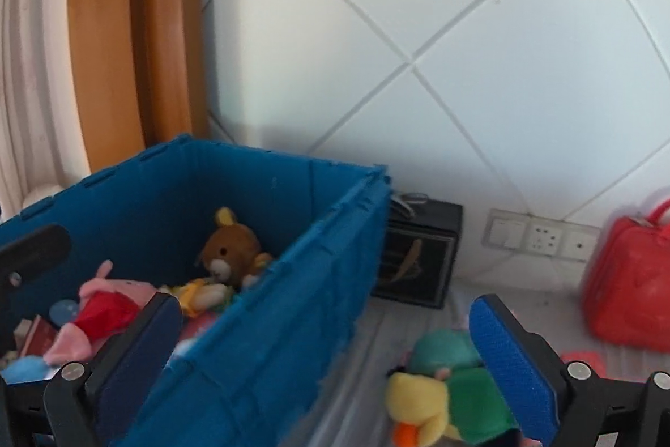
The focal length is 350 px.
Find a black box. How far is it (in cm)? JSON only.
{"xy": [422, 240], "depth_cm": 56.2}
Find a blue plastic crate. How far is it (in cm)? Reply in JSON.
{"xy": [208, 426], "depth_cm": 18.9}
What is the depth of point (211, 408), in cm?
18.9
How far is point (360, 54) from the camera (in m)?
0.596
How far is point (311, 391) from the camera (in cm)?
36.6
